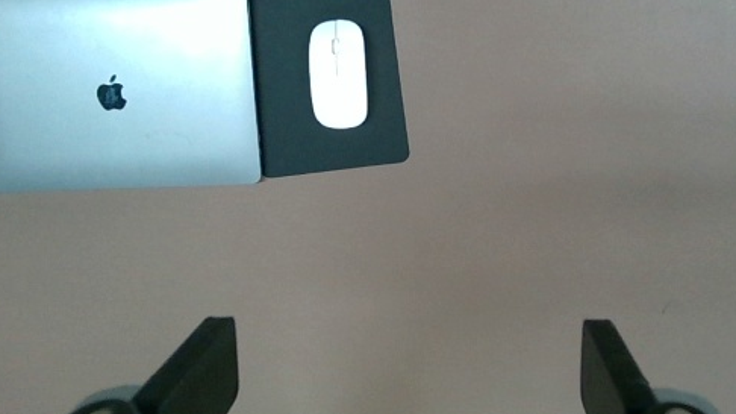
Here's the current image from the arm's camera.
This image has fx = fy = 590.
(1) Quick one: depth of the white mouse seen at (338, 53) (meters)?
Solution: About 0.614 meters from the camera.
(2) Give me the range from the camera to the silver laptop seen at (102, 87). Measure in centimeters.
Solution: Somewhere near 61.1 centimeters.
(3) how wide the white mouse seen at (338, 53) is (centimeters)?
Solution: It measures about 5.7 centimeters.
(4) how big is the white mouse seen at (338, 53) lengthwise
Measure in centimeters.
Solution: Roughly 11.3 centimeters at its longest.
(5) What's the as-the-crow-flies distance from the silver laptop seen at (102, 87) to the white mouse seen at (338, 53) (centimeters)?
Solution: 25.0 centimeters
